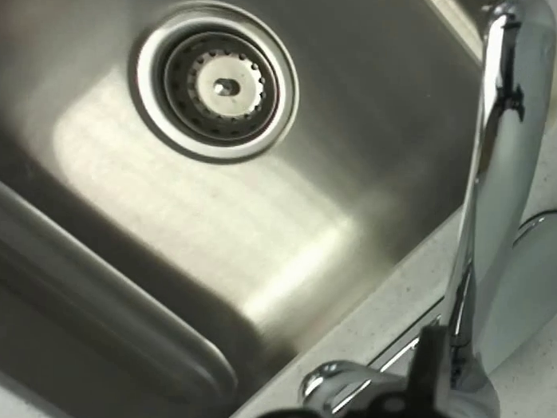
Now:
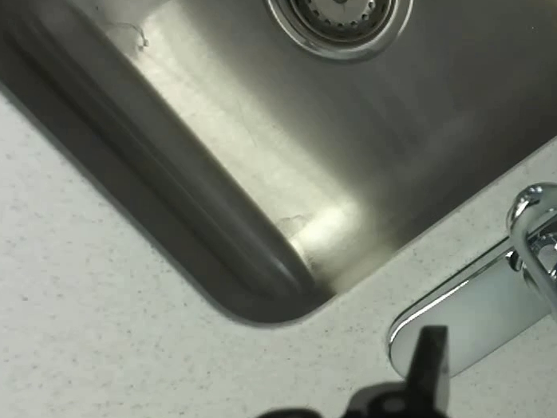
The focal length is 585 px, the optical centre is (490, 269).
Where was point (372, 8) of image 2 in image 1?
[263, 98]
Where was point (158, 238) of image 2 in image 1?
[39, 388]
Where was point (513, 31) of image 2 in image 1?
[408, 103]
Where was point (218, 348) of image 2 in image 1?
out of view
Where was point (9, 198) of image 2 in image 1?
out of view
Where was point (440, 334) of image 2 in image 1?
on the gripper
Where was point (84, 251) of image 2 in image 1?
out of view
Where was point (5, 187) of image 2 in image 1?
out of view
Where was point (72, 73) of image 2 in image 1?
out of view
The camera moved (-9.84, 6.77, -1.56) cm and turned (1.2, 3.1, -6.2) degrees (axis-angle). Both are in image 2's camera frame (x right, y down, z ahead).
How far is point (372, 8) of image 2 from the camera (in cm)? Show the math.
In image 1: (263, 98)
Lens distortion: small
With the camera's turn undone = (263, 98) rotated by (-1.2, -3.1, 6.2) degrees = (247, 82)
Shift in x = 247 - 372 = -125 px
Pixels from centre = 247 - 490 = -243 px
Depth = (focal length × move right - pixels from centre × move ahead) / shift = (585 × (-9.84) - (-243) × (-1.56)) / (-125) = (-5756.4 - 379.08) / (-125) = -6135.48 / (-125) = 49.1 cm
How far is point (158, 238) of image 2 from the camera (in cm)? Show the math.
In image 1: (39, 388)
Lens distortion: small
With the camera's turn undone = (39, 388) rotated by (-1.2, -3.1, 6.2) degrees = (-27, 353)
Shift in x = -27 - 158 = -185 px
Pixels from centre = -27 - 490 = -517 px
Depth = (focal length × move right - pixels from centre × move ahead) / shift = (585 × (-9.84) - (-517) × (-1.56)) / (-185) = (-5756.4 - 806.52) / (-185) = -6562.92 / (-185) = 35.5 cm
